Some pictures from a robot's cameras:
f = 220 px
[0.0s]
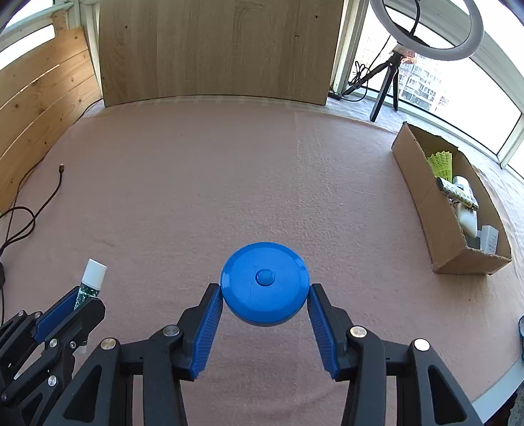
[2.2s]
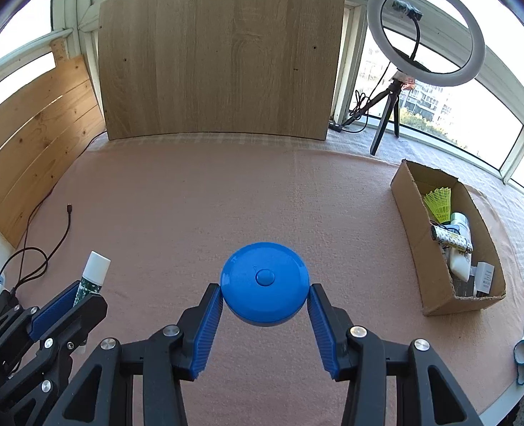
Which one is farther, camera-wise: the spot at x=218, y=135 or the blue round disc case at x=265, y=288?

The spot at x=218, y=135.

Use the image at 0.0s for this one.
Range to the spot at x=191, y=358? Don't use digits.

Six centimetres.

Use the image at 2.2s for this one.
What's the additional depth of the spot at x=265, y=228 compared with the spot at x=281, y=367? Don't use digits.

Eleven centimetres.

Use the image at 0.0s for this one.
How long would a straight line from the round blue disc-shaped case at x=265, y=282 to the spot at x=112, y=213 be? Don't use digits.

Twenty-two centimetres.

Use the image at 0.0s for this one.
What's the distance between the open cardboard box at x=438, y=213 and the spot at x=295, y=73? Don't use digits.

Thirty-seven centimetres.

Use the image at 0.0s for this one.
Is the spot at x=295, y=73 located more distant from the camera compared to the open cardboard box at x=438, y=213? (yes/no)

Yes.

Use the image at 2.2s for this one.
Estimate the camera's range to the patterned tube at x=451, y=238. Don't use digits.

Twenty centimetres.

